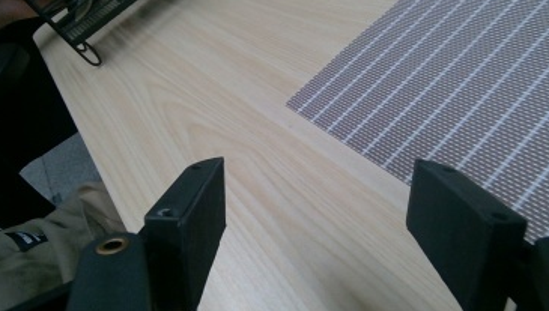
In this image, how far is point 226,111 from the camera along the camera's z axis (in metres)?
0.22

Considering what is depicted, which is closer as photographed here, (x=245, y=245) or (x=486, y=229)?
(x=486, y=229)

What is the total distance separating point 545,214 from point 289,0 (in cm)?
23.2

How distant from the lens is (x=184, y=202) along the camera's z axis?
75 millimetres

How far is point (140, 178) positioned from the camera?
8.47 inches

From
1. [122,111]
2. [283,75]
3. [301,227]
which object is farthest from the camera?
[122,111]

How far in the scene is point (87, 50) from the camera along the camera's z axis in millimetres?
375

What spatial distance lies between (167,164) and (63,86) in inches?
8.55

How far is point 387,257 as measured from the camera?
0.422ft

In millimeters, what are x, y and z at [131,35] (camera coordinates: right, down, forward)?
(-154, -130, 357)

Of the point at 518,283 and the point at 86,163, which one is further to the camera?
the point at 86,163

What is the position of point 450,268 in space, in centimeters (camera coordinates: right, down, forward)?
(4.3, 2.7, 7.7)

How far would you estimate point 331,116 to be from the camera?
181 mm

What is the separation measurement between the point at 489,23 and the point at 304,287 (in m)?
0.17

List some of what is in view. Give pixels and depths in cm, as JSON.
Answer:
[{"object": "placemat", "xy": [480, 81], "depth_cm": 15.6}, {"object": "basket", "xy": [80, 6], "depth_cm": 35.7}]

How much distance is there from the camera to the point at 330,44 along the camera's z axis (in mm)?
217

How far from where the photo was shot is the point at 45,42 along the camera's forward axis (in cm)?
45.4

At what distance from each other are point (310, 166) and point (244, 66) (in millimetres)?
109
